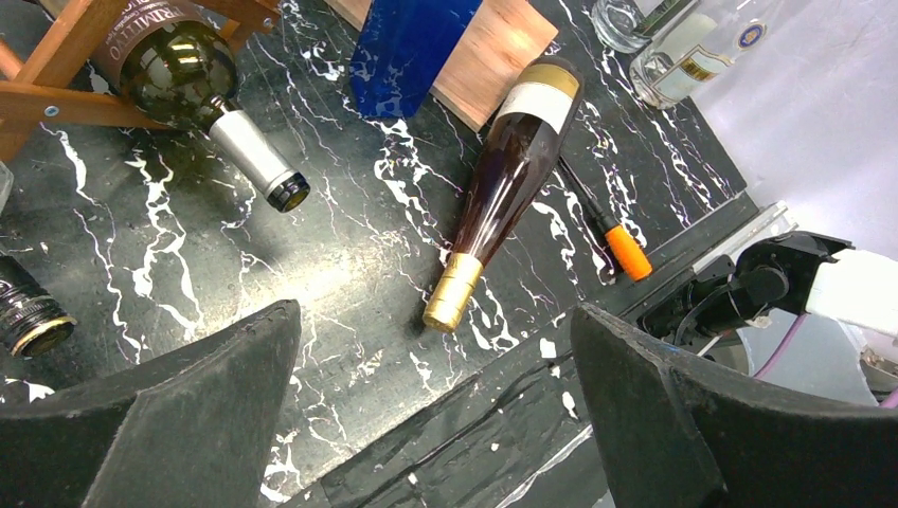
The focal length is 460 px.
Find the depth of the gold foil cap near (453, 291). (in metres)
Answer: 0.366 m.
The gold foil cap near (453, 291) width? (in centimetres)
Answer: 2.7 cm.
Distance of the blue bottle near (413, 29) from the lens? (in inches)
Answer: 13.7 in.
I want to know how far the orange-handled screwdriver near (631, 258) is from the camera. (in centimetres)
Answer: 49.4 cm.
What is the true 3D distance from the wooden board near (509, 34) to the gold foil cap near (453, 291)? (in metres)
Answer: 0.359 m.
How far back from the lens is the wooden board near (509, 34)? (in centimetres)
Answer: 55.3 cm.
